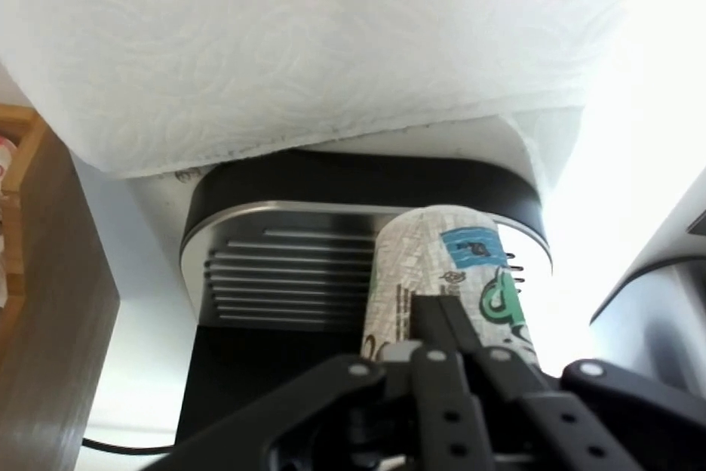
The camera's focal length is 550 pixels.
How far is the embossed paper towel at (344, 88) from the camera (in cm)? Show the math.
Real size ≈ 24.0 cm
Edges: (19, 88), (584, 88)
Apparent size = 584 − 19 = 565 px
Distance = focal length × real size ÷ apparent size = 550 × 24.0 ÷ 565 = 23.4 cm
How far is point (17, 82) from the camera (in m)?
0.232
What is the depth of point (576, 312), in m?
0.396
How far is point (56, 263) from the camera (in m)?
0.278
